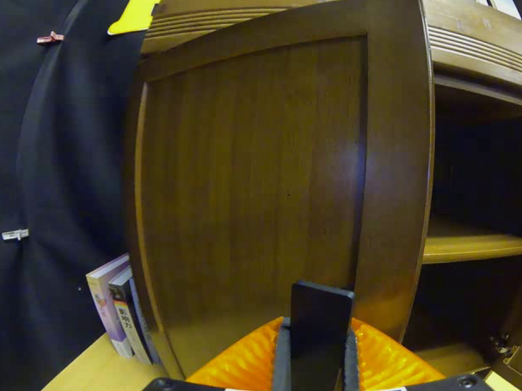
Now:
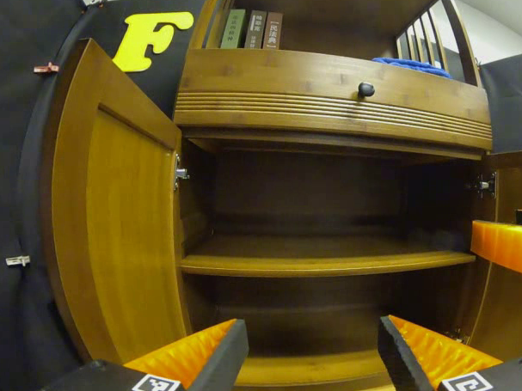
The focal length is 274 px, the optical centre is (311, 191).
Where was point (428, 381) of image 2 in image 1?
on the gripper
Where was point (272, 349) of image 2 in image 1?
hidden
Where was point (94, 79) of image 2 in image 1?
moved
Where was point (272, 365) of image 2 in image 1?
hidden
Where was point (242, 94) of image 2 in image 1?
[233, 10]
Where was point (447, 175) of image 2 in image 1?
[509, 139]
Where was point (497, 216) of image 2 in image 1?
out of view
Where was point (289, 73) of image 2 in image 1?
out of view
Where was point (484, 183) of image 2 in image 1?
out of view
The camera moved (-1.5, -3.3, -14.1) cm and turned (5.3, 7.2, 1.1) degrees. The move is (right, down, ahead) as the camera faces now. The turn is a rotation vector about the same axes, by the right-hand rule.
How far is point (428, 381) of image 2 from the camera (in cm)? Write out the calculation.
Same point in image 1: it moves with the camera, so can't triangulate
Estimated depth: about 7.1 cm
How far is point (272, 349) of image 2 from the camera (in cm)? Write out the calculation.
Same point in image 1: hidden, so can't triangulate
Estimated depth: about 57.0 cm
